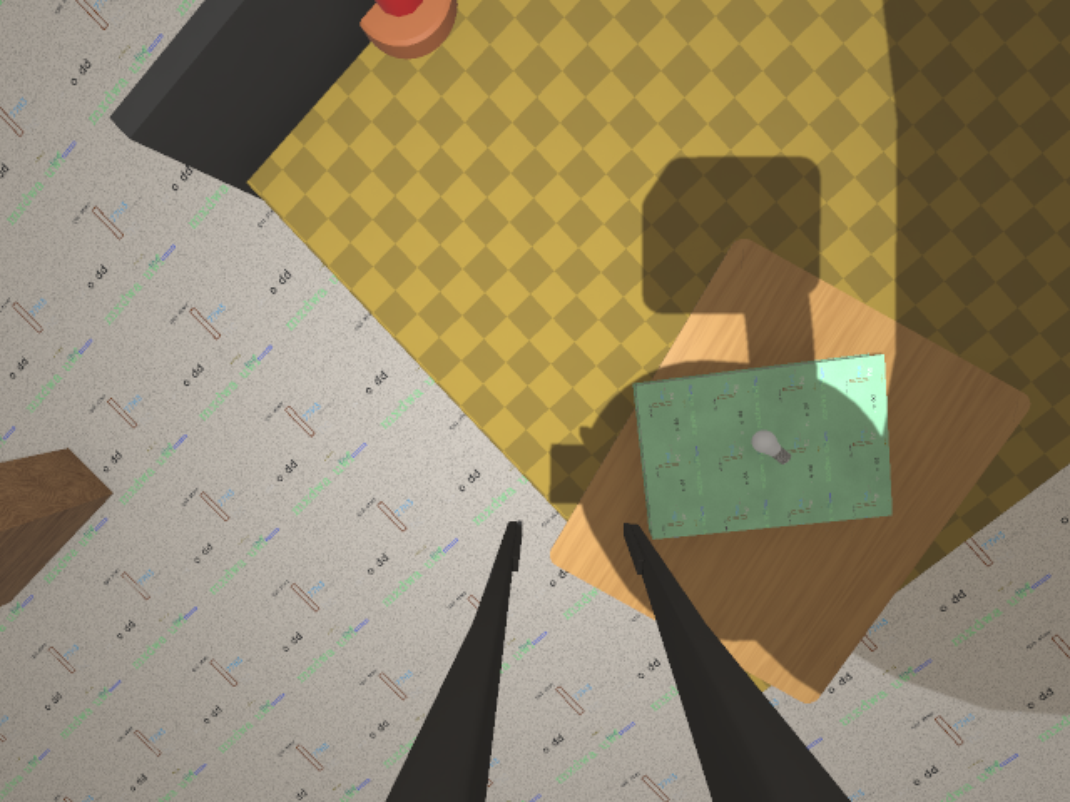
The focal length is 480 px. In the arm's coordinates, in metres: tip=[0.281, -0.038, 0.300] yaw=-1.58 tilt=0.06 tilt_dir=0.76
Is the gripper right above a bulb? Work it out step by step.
Bulb: pixel (769, 446)
Going straight down, the gripper lands at: (569, 405)
Error right in the picture ≈ 0.170 m
Error up in the picture ≈ -0.025 m
Picture right, in the arm's axes = (cos(yaw), sin(yaw)) = (cos(-1.58), sin(-1.58)) = (-0.009, -1.000)
Picture up, in the arm's axes = (-sin(yaw), cos(yaw)) = (1.000, -0.009)
Move = error right * picture right + error up * picture up = 0.170 * (-0.009, -1.000) + (-0.025) * (1.000, -0.009) = (-0.027, -0.170) m
Target = tip + move = (0.281, -0.038) + (-0.027, -0.170) = (0.254, -0.208) m
Length of the move = sqrt((-0.027)^2 + (-0.170)^2) = 0.172 m
Lined up (within 0.02 m)? 0.172 >= 0.02, so no
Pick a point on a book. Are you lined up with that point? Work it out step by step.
Book: pixel (748, 483)
Going straight down, the gripper lands at: (569, 405)
Error right in the picture ≈ 0.163 m
Error up in the picture ≈ -0.065 m
Picture right, in the arm's axes = (cos(yaw), sin(yaw)) = (cos(-1.58), sin(-1.58)) = (-0.009, -1.000)
Picture up, in the arm's axes = (-sin(yaw), cos(yaw)) = (1.000, -0.009)
Move = error right * picture right + error up * picture up = 0.163 * (-0.009, -1.000) + (-0.065) * (1.000, -0.009) = (-0.066, -0.162) m
Target = tip + move = (0.281, -0.038) + (-0.066, -0.162) = (0.215, -0.200) m
Length of the move = sqrt((-0.066)^2 + (-0.162)^2) = 0.175 m
Lined up (within 0.02 m)? 0.175 >= 0.02, so no
